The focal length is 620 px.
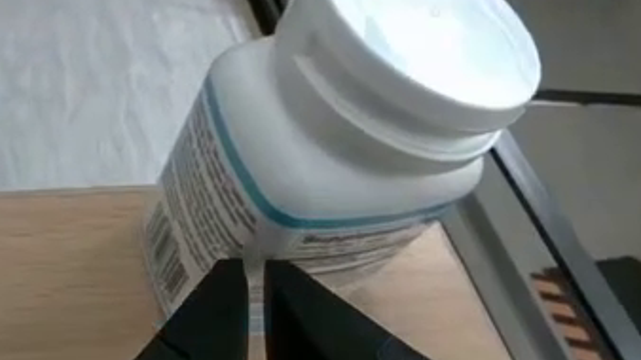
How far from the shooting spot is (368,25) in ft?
0.29

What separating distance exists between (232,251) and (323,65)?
0.132ft

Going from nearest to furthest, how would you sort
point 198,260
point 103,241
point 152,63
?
point 198,260 → point 103,241 → point 152,63

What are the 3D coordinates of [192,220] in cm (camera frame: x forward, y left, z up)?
(11.5, 2.4, -0.8)

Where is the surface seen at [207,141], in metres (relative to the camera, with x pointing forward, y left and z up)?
(0.105, 0.020, 0.007)

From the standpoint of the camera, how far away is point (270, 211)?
10.2cm

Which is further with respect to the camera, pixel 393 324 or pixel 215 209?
pixel 393 324

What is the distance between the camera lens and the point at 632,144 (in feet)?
7.80

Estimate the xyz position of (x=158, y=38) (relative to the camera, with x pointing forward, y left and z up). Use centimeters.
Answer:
(39.9, 10.8, 9.4)

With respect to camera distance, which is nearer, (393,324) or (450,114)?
(450,114)

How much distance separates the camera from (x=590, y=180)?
212.9 cm

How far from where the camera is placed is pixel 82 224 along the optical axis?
14.0cm

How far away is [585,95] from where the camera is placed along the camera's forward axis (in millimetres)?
2438

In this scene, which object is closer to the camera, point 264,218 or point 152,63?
point 264,218

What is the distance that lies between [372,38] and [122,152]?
0.898 feet

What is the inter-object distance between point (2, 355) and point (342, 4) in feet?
0.31

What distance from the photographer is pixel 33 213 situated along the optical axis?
0.444 feet

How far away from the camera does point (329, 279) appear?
0.416ft

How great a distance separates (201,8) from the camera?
0.44 meters

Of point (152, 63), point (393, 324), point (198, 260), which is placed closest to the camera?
point (198, 260)

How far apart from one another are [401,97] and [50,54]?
0.32 m

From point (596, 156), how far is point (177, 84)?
2102 millimetres
